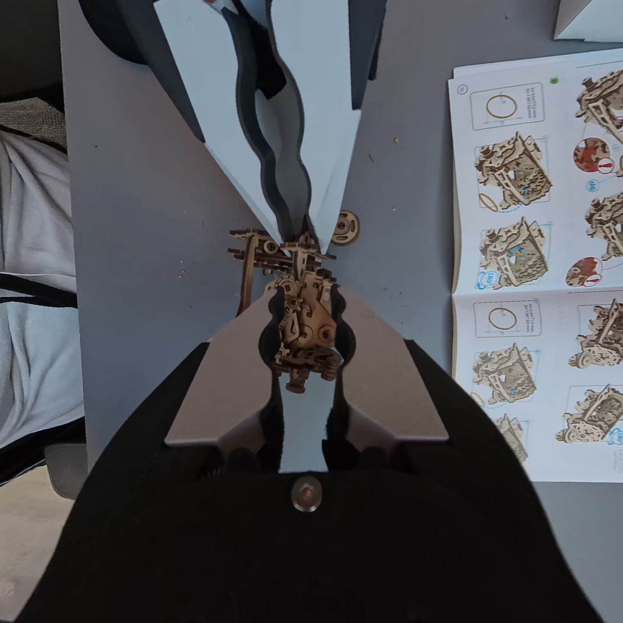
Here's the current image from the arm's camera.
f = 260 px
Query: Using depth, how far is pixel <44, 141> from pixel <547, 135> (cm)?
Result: 55.9
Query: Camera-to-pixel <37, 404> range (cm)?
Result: 25.9
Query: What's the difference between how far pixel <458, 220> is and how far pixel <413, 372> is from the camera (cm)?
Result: 10.0
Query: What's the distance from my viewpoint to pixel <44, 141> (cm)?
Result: 35.4
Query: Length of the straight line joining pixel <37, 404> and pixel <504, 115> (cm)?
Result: 46.5
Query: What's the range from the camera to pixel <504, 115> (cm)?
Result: 17.4
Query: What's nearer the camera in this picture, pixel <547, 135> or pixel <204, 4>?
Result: pixel <204, 4>
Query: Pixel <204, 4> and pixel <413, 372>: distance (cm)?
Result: 13.7
